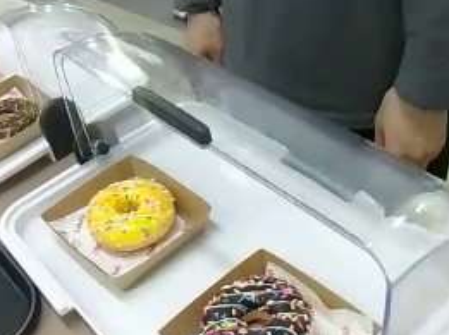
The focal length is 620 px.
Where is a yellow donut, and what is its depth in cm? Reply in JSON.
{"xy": [131, 213], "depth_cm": 62.0}
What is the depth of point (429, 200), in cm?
39.9
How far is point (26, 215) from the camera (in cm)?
67.6
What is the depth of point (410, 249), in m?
0.38
